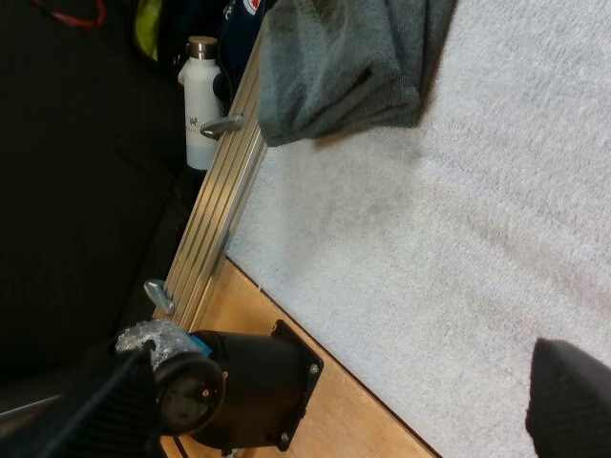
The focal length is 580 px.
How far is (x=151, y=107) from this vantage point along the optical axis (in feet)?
4.082

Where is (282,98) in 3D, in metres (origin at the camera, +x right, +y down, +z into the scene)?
(-0.026, -0.120, 0.503)

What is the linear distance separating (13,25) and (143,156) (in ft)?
1.126

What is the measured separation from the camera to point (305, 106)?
1.609ft

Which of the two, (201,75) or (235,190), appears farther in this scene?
(201,75)

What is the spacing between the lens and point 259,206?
637 millimetres

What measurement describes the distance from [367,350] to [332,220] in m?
0.126

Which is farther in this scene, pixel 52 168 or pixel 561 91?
pixel 52 168

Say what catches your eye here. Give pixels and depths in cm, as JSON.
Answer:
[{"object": "white bottle", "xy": [201, 100], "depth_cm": 117.1}, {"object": "towel", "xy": [344, 67], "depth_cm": 46.3}]

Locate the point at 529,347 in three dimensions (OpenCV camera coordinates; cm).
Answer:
(13.5, 6.9, 36.5)

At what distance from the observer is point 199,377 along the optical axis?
0.380m

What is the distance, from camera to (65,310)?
126.6 cm

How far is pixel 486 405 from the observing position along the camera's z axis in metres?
0.383

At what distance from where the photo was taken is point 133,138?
1.241 meters

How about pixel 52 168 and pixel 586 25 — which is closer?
pixel 586 25

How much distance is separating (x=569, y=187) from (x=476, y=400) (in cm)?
15.0

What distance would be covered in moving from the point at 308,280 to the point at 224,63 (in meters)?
0.699

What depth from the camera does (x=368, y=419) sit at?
46.7 centimetres
